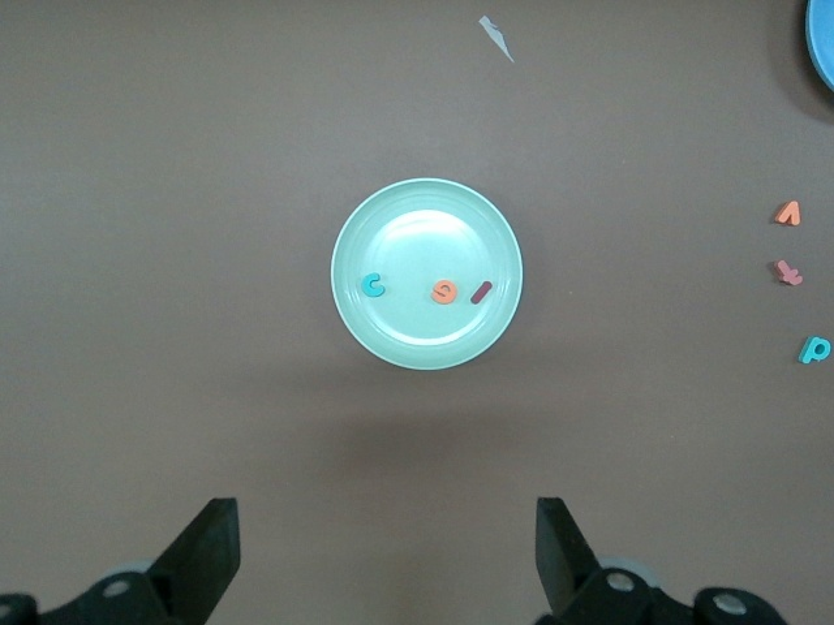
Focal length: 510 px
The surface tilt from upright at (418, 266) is 89 degrees.
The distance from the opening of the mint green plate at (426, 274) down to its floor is 1.9 cm.
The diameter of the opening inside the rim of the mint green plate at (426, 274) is 18.6 cm.
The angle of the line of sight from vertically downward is 7 degrees.
